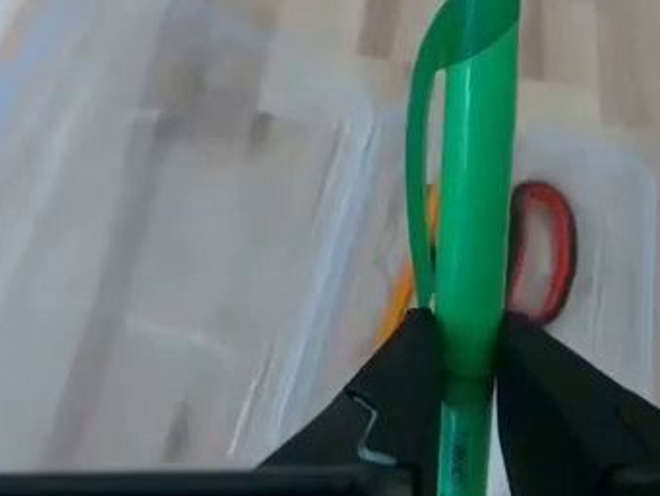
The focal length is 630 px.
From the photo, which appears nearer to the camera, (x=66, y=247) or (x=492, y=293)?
(x=492, y=293)

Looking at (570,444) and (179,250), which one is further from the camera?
(179,250)

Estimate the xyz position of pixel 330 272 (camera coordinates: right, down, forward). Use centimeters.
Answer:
(0.1, 1.1, 28.6)

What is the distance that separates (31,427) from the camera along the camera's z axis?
0.865ft

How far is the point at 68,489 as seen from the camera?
37mm

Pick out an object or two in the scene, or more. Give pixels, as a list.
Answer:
- orange pencil (409,270)

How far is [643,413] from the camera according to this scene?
65mm

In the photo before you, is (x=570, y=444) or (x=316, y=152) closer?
(x=570, y=444)

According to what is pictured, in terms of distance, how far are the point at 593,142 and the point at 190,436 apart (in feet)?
0.77

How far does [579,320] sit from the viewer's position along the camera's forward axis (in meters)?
0.27

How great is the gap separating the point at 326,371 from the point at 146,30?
8.18 inches

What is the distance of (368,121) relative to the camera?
317mm

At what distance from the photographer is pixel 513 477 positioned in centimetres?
8.8

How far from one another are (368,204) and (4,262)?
0.531 ft

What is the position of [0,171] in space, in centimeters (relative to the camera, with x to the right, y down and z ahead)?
(-15.1, -3.6, 31.1)

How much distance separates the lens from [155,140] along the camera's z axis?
1.036 feet

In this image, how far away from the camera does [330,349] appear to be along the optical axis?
0.890 ft
